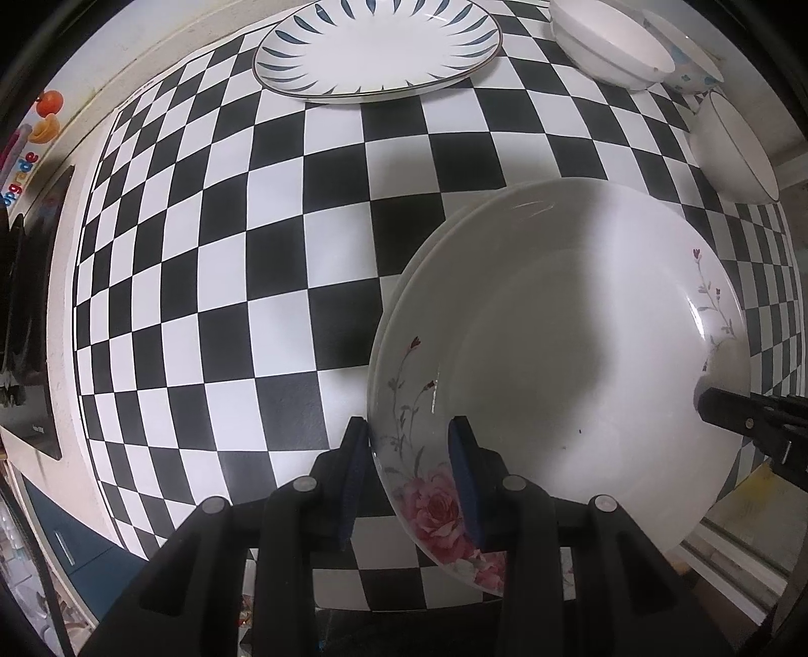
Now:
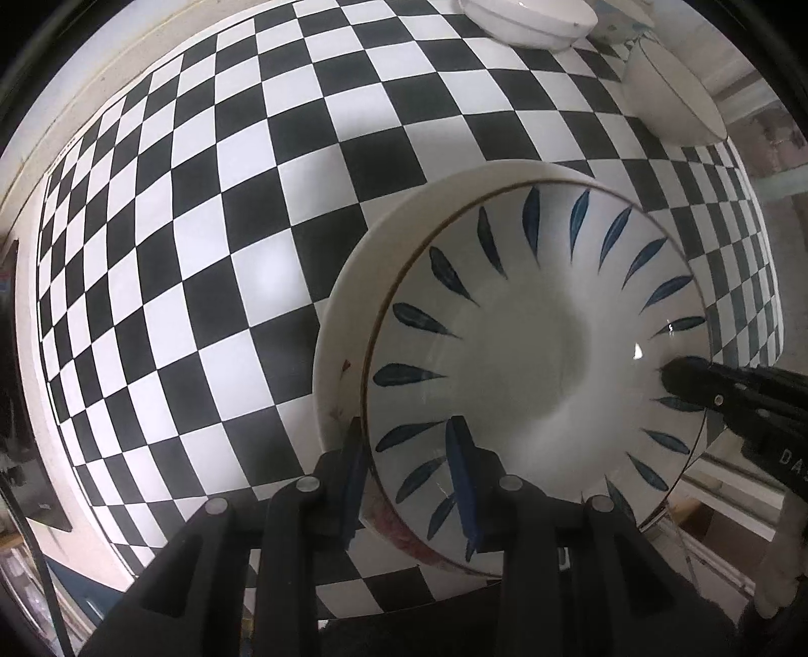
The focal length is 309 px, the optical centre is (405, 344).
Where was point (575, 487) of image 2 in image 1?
hidden
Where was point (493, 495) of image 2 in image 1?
on the gripper
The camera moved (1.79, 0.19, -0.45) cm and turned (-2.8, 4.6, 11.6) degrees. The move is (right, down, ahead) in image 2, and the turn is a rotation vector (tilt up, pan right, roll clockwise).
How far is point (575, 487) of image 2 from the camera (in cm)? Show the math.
Match in image 1: hidden, so can't triangulate
Estimated depth ~ 13.3 cm
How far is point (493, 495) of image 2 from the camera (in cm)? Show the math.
Match in image 1: it moves with the camera, so can't triangulate
Estimated depth ~ 7.2 cm
